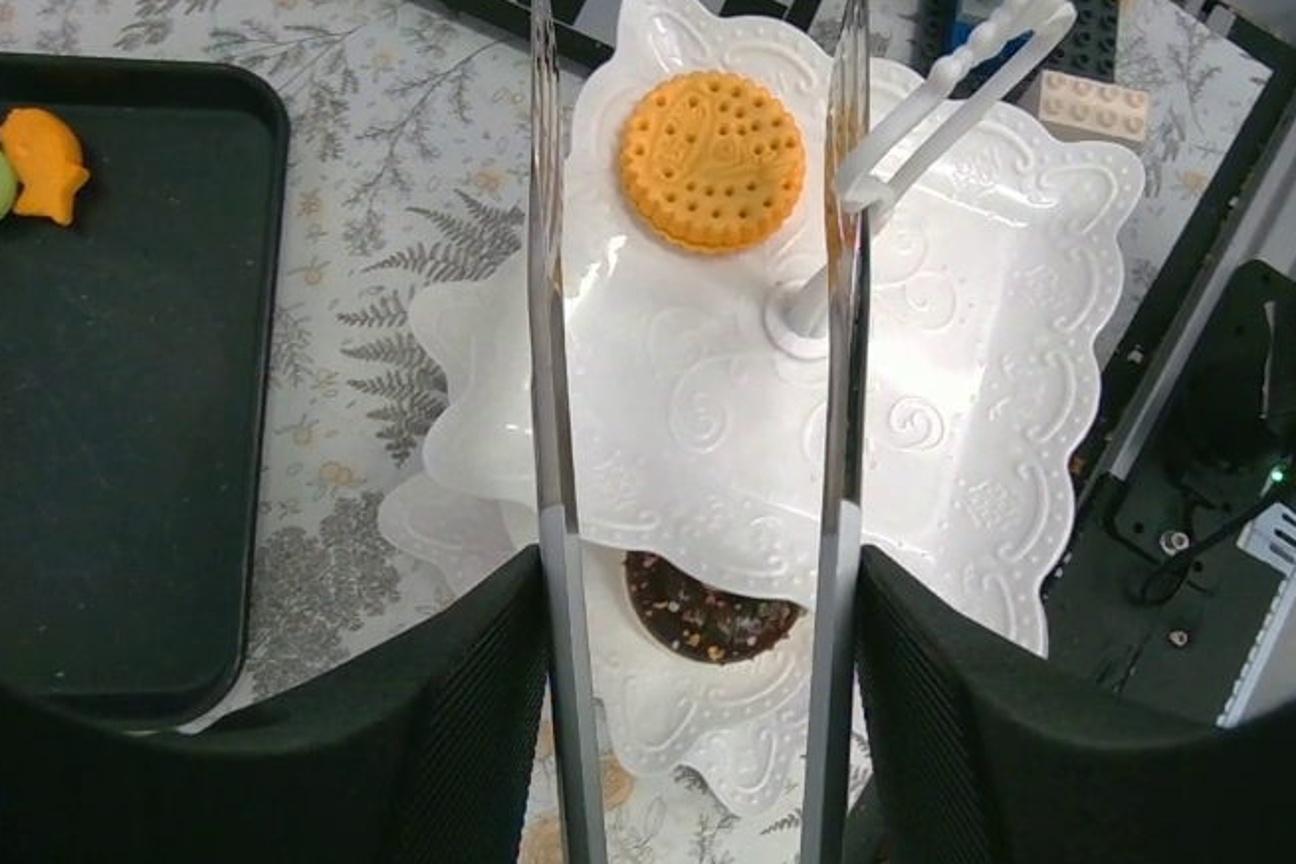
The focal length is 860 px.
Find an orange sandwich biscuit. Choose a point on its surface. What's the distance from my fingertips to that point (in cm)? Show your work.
Where the fingertips would meet: pixel (707, 554), depth ≈ 14.9 cm
Orange sandwich biscuit: pixel (712, 141), depth ≈ 21.7 cm
Ahead = object depth − fingertip depth = 21.7 − 14.9 = 6.8 cm
Right of the fingertips ≈ 0.0 cm
Down from the fingertips ≈ -9.7 cm
Straight-line distance = √(ahead² + right² + down²) = √(6.8² + 0.0² + (-9.7)²) = 11.8 cm
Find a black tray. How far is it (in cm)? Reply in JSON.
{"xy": [70, 339], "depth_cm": 44.2}
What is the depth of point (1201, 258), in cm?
53.1
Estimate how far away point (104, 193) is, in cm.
45.7
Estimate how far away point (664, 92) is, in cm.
21.7
